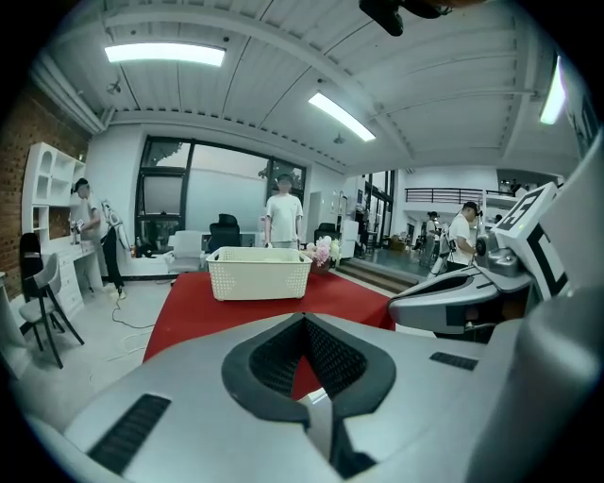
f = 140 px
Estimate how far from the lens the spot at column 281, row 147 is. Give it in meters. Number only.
2.61

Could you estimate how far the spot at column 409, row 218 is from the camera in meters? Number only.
5.70

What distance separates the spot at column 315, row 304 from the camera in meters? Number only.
0.48

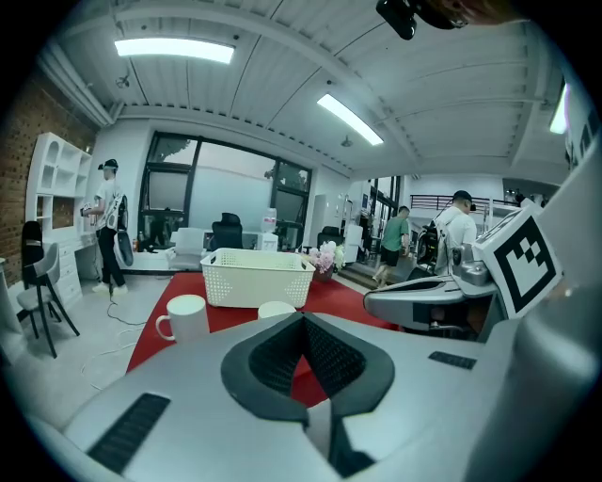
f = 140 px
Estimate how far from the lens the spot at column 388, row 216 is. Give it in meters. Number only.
5.70

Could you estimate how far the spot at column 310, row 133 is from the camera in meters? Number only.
2.32

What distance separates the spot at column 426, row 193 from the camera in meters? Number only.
5.02

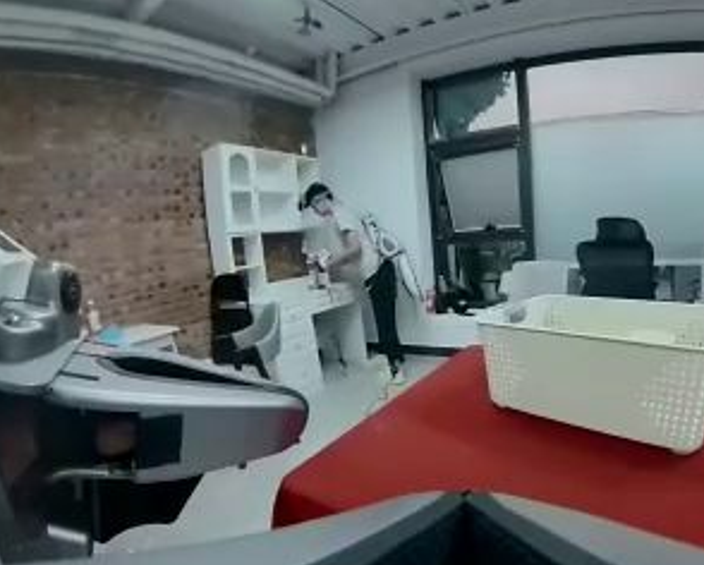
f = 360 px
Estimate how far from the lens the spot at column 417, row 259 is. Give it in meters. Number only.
3.20

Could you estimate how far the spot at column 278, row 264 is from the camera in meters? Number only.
3.40

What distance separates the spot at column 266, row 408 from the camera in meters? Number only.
0.15

